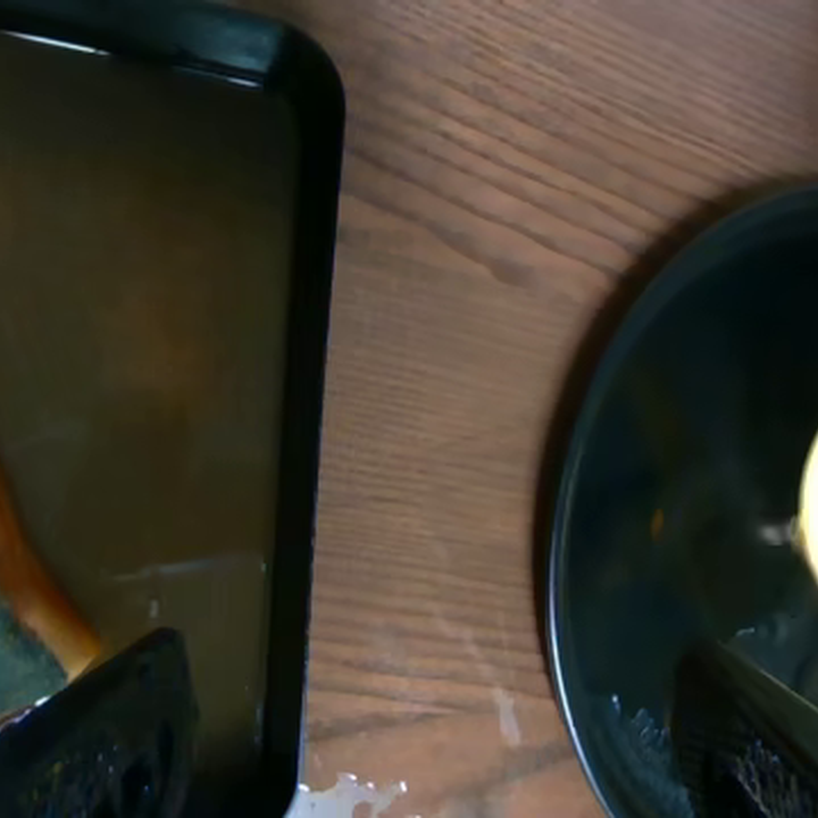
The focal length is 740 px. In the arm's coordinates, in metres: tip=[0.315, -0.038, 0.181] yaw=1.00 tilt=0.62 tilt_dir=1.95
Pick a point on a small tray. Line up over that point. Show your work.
Small tray: at (319, 271)
Spot straight below the gripper: (230, 516)
Error right in the image ≈ 0.025 m
Error up in the image ≈ 0.087 m
Image right, in the arm's axes = (cos(yaw), sin(yaw)) = (cos(1.00), sin(1.00)) = (0.540, 0.841)
Image up, in the arm's axes = (-sin(yaw), cos(yaw)) = (-0.841, 0.540)
Move = error right × image right + error up × image up = 0.025 × (0.540, 0.841) + 0.087 × (-0.841, 0.540) = (-0.060, 0.068) m
New position = tip + move = (0.315, -0.038) + (-0.060, 0.068) = (0.255, 0.030) m
Distance to move = √((-0.060)² + 0.068²) = 0.091 m
Already lined up (within 0.02 m)? 0.091 ≥ 0.02, so no
